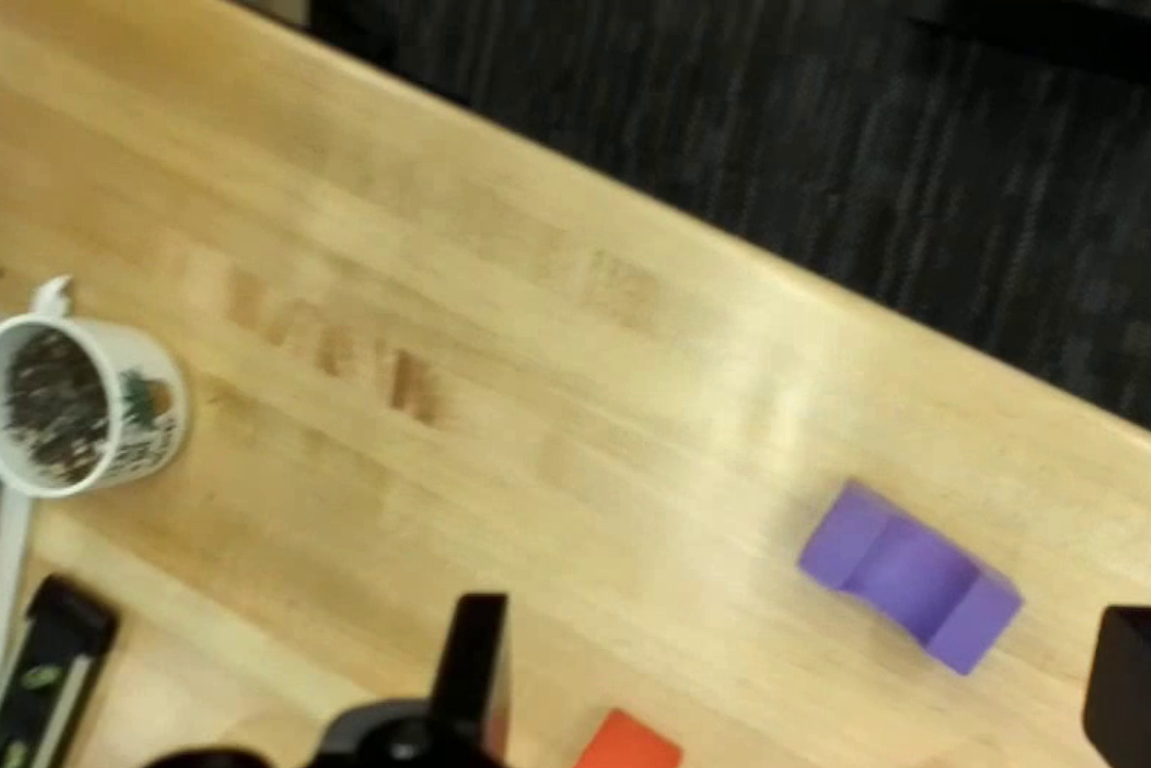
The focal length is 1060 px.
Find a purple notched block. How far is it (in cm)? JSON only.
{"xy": [906, 577], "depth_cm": 41.7}
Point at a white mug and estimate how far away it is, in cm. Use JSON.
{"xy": [147, 410], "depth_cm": 47.2}
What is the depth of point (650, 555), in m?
0.463
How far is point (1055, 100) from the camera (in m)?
1.240
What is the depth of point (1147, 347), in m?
1.261
